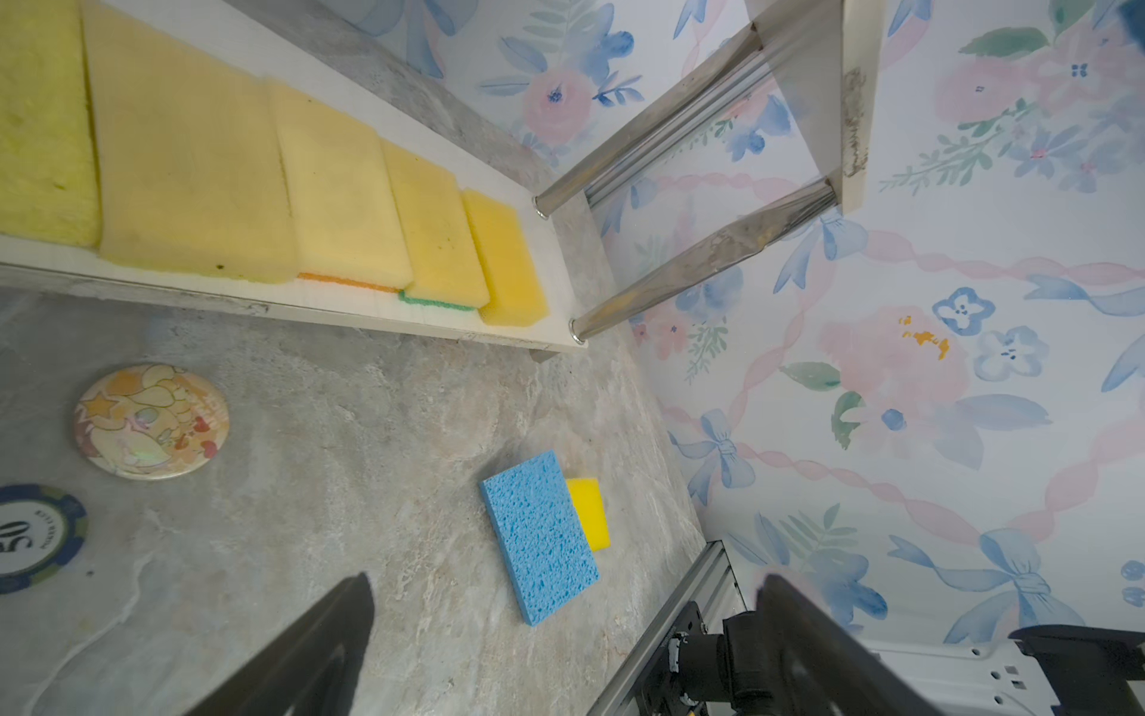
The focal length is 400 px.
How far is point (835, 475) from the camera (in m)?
0.67
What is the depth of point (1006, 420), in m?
0.55
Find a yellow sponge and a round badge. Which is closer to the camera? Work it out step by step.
Yellow sponge: at (582, 485), depth ≈ 44.3 cm
Round badge: at (152, 421), depth ≈ 20.5 cm
Comparison: 20.5 < 44.3
Closer to the camera: round badge
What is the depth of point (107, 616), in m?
0.18
